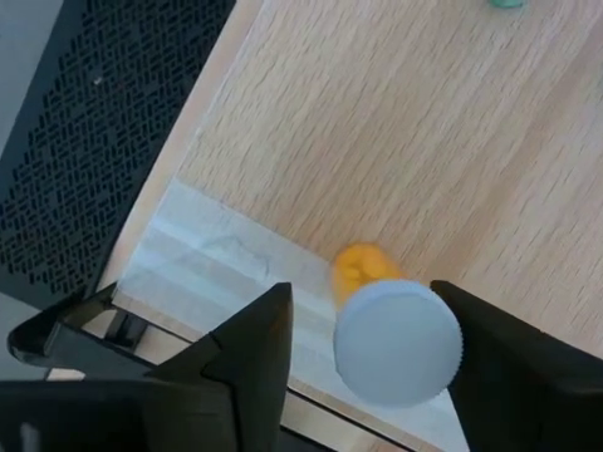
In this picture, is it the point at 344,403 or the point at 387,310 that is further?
the point at 344,403

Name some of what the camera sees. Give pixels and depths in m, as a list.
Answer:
- orange bottle (385, 329): 0.077 m

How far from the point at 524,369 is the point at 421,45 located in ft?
0.339

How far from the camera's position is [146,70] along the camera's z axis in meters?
0.525

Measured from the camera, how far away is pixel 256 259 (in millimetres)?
137

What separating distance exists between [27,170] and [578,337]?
62.8 centimetres

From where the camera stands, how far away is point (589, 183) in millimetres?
132

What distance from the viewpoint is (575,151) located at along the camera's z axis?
13.1cm

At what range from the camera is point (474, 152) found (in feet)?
0.432

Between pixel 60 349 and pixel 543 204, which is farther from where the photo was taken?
pixel 543 204

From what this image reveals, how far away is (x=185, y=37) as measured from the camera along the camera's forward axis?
51.7cm

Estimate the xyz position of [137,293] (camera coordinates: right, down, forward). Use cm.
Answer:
(-5.5, 2.3, 13.9)

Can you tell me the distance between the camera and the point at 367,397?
7.9 centimetres

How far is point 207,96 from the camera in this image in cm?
13.1

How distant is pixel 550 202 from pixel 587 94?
0.037 m

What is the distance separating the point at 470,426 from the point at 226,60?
121 mm

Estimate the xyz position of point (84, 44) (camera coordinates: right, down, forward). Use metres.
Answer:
(-0.270, -0.227, 0.521)

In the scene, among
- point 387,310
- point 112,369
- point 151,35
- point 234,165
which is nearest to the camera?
point 387,310
